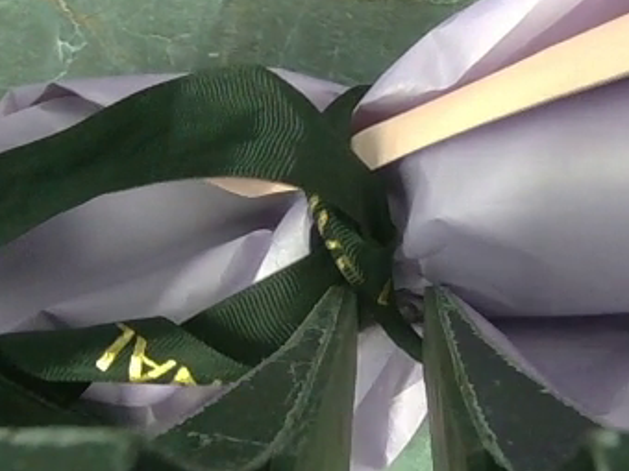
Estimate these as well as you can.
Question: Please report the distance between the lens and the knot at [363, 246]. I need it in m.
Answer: 0.146 metres.

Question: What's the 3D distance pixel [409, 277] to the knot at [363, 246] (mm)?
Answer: 13 millimetres.

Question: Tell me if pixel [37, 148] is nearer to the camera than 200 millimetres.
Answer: Yes.

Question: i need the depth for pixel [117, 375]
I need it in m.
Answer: 0.150 metres.

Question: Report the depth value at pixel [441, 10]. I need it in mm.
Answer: 192 millimetres.

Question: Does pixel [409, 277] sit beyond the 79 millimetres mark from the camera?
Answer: Yes.

